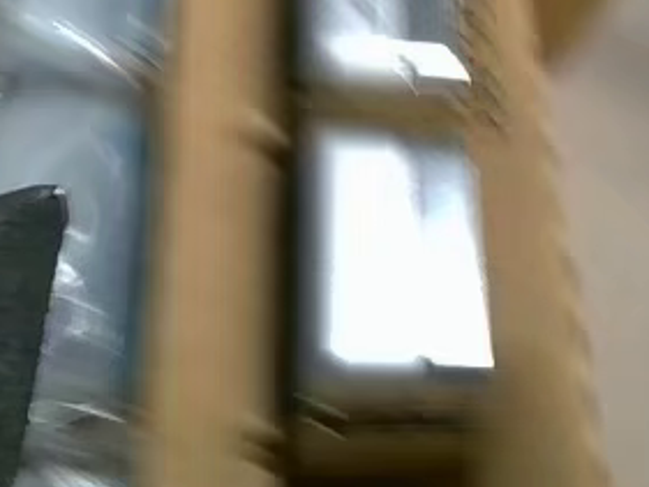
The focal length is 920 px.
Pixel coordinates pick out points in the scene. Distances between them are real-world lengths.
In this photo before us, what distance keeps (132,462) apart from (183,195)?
0.120 ft

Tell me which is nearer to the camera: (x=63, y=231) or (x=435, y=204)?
(x=63, y=231)

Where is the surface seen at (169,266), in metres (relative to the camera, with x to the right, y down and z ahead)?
(-0.020, 0.003, 0.122)

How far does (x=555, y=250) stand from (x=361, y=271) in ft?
0.094

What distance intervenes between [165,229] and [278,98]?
0.093ft

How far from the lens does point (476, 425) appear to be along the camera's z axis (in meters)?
0.119

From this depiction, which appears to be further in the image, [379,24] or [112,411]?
[379,24]

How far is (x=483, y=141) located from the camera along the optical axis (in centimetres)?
13.4

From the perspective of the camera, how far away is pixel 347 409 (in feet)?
0.377

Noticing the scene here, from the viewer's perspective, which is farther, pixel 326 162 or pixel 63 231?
pixel 326 162

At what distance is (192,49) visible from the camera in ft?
0.447

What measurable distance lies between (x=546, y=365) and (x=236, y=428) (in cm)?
4.1

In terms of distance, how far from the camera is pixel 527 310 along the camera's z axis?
0.124m

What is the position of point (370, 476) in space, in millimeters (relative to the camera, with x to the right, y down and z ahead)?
(6, 31, 125)

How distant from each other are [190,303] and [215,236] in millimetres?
10

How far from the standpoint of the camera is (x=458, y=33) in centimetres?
13.9

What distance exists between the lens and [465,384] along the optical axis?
0.117m

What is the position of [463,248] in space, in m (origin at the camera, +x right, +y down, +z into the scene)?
(0.019, 0.001, 0.125)

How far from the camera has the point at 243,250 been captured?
126 mm

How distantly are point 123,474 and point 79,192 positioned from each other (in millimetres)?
35

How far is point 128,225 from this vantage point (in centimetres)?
11.7
